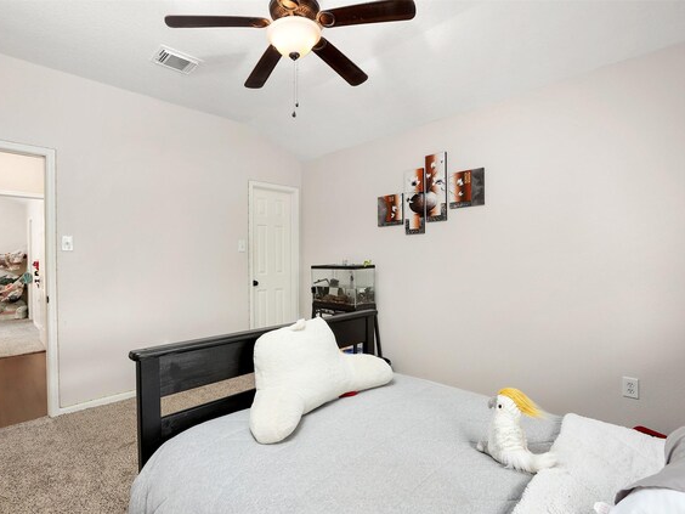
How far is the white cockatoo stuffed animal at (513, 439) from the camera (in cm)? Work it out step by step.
Edges: (517, 389), (517, 470)
Actual size ≈ 24.5 cm
Apparent size = 470 − 389 = 81 px
Focal length ≈ 370 px
Depth = focal length × actual size / apparent size = 370 × 24.5 / 81 = 111.9 cm
